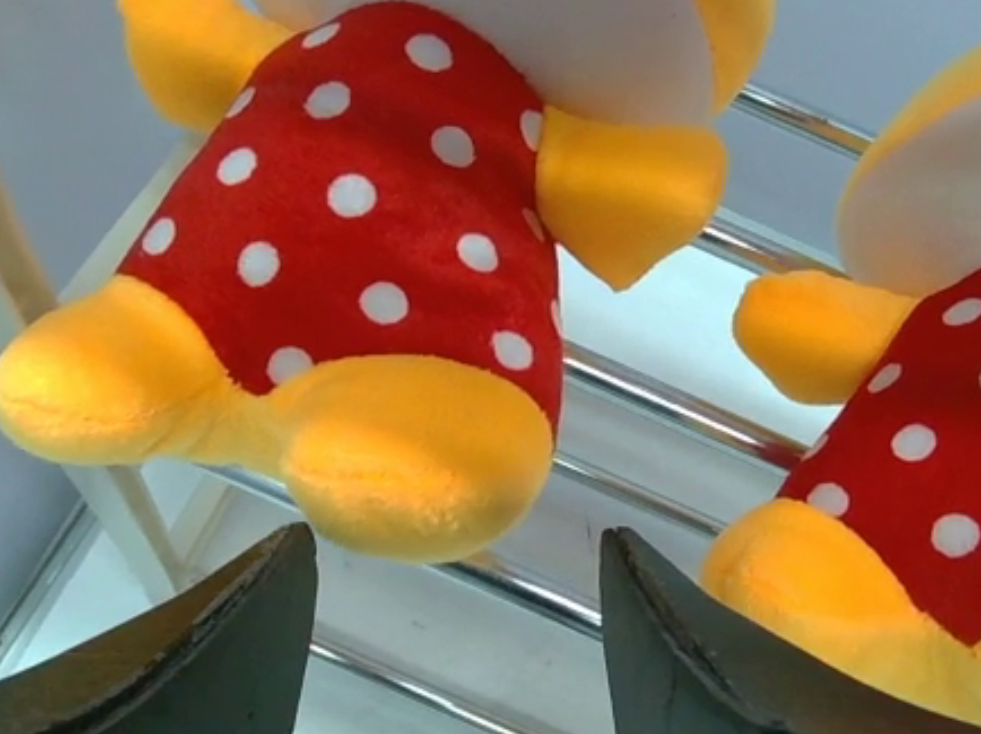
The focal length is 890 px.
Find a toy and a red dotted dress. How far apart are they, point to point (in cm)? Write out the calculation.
Toy: pixel (478, 80), depth ≈ 16.1 cm
Red dotted dress: pixel (351, 217), depth ≈ 15.2 cm
Gap in the image plane ≈ 3.5 cm
Depth gap = 16.1 - 15.2 = 0.9 cm
Distance = √(gap in the image plane² + depth gap²) = √(3.5² + 0.9²) = 3.6 cm
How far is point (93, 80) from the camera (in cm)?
27.1
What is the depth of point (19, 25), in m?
0.231
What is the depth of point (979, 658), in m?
0.151
